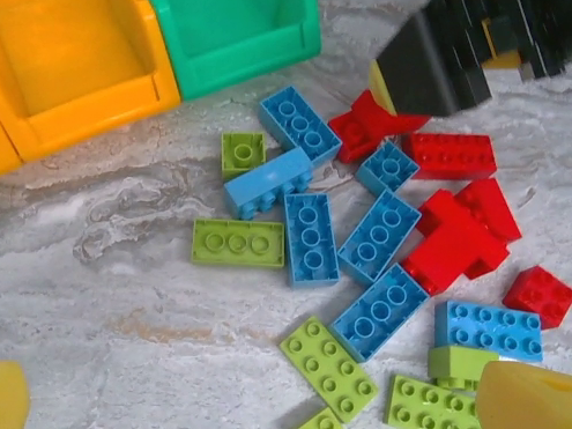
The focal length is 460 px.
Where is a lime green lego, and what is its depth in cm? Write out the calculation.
Location: (338, 378)
Opposite edges: (296, 329), (362, 408)
Size in the image = √((362 - 296)² + (408 - 329)²) = 103 px
Real size ≈ 6.3 cm
Depth = focal length · real size / size in the image = 460 · 6.3 / 103 = 28.1 cm
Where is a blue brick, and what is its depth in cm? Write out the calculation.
Location: (373, 242)
Opposite edges: (358, 224), (396, 251)
Size in the image = √((396 - 358)² + (251 - 224)²) = 47 px
Real size ≈ 3.2 cm
Depth = focal length · real size / size in the image = 460 · 3.2 / 47 = 31.3 cm
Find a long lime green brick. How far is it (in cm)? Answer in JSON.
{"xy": [438, 413], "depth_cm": 28.7}
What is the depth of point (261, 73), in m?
0.355
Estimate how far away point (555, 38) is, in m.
0.237
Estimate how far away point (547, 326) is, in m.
0.308
